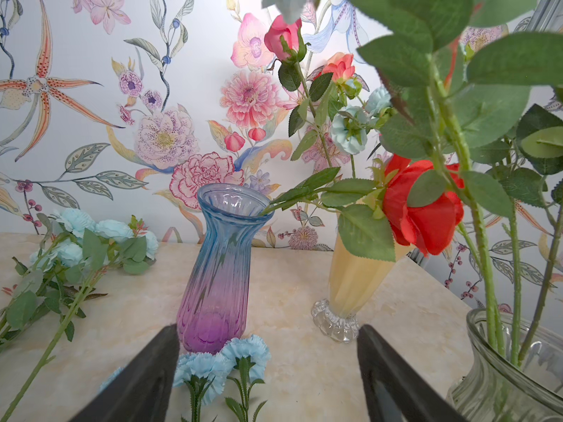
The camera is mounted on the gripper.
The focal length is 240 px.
the spot at pixel (184,63) observed depth ... 0.420 m.
the spot at pixel (172,253) observed depth ... 0.514 m.
the spot at pixel (256,205) observed depth ... 0.329 m.
the spot at pixel (52,303) observed depth ... 0.297 m.
the spot at pixel (139,364) observed depth ... 0.071 m.
the spot at pixel (175,253) observed depth ... 0.516 m.
estimated depth of the spot at pixel (283,349) ... 0.390 m.
3D dist the spot at pixel (184,63) to the spot at pixel (175,253) ... 0.361 m.
